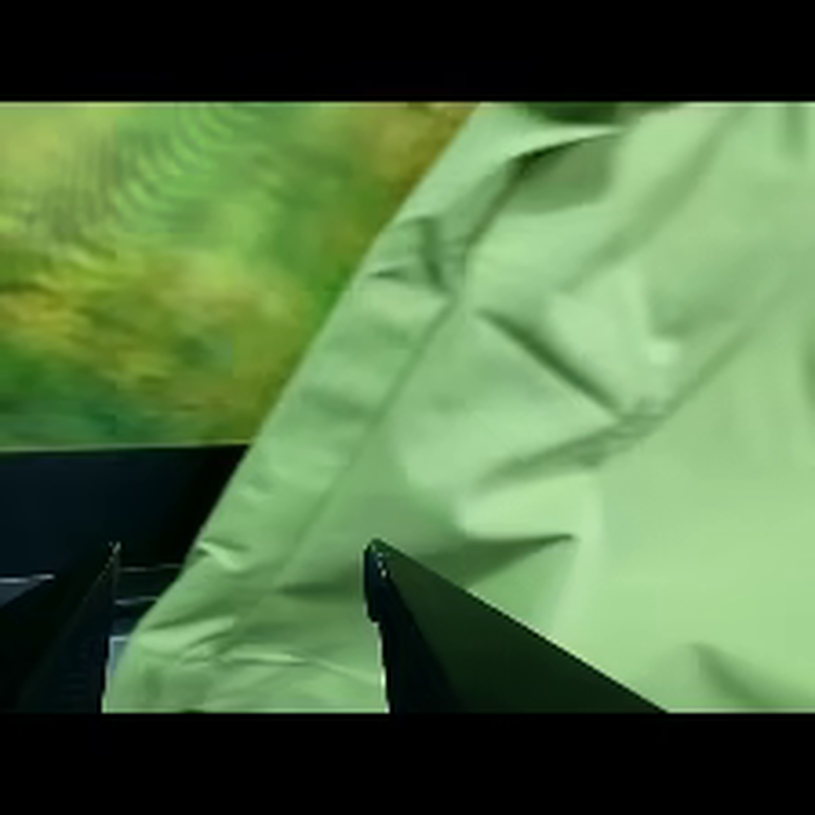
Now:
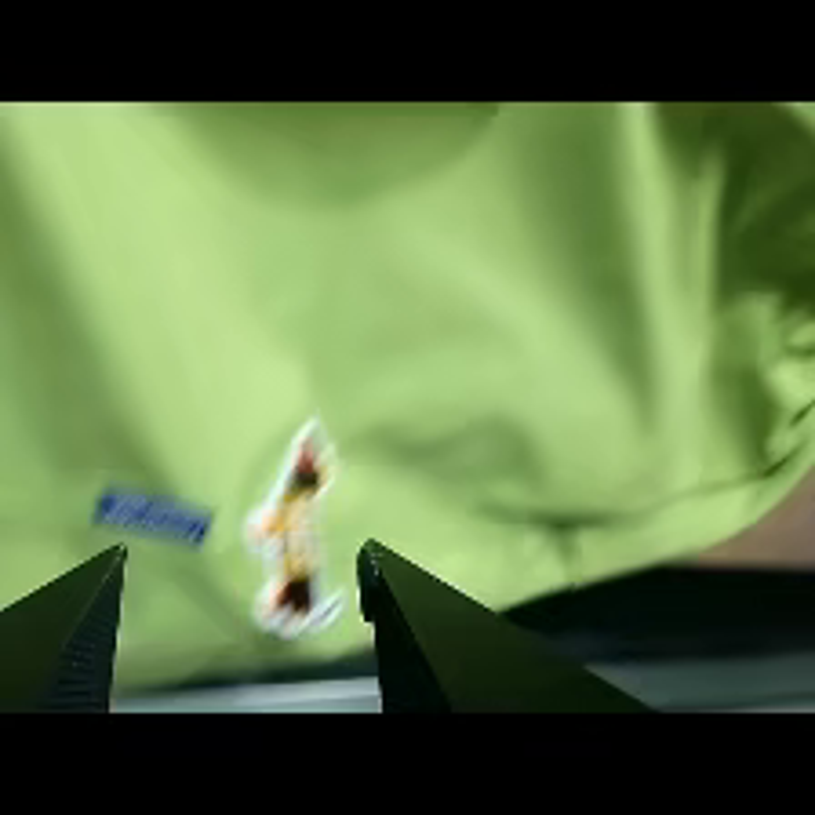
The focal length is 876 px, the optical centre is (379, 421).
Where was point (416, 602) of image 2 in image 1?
on the gripper
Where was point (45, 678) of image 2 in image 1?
on the gripper
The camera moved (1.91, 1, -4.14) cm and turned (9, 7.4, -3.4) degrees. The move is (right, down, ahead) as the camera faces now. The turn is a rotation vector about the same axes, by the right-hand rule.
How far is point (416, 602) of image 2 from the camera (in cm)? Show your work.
Same point in image 1: it moves with the camera, so can't triangulate
Depth by eye ≈ 13.3 cm
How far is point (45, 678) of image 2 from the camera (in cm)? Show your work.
Same point in image 1: it moves with the camera, so can't triangulate
Depth by eye ≈ 11.4 cm
